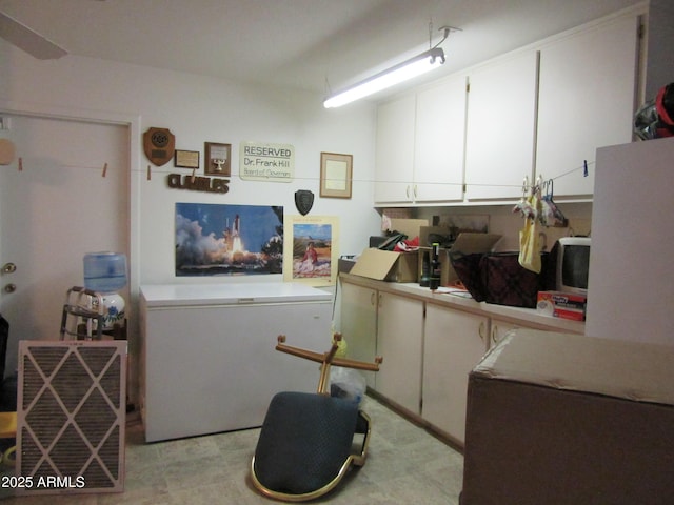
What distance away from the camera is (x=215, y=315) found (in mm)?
2914

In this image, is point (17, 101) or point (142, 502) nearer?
point (142, 502)

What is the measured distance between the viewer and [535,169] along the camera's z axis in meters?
2.65

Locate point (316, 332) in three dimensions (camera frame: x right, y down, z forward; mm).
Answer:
(-137, 538, 3182)

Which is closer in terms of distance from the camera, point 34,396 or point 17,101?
point 34,396

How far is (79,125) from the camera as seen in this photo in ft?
10.5

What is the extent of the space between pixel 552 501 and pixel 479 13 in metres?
2.32

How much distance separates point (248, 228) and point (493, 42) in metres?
2.11

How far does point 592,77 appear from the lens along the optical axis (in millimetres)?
2352

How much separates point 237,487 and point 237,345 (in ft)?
2.77

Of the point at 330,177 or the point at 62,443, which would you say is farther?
the point at 330,177

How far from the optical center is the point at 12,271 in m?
3.06

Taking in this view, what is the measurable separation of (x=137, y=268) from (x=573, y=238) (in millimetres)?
2747

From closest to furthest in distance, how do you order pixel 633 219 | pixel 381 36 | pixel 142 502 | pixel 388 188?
pixel 633 219, pixel 142 502, pixel 381 36, pixel 388 188

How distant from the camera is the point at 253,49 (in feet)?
9.57

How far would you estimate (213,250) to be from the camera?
357 centimetres

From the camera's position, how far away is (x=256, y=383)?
9.95 feet

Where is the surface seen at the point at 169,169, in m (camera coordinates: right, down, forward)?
(-1.20, -0.59, 3.41)

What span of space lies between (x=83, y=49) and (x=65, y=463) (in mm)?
2418

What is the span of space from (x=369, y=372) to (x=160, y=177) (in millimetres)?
2132

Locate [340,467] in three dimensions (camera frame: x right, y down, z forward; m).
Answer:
(0.02, 1.07, 2.37)

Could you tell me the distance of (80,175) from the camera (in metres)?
3.22

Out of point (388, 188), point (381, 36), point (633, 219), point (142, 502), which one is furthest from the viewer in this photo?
point (388, 188)
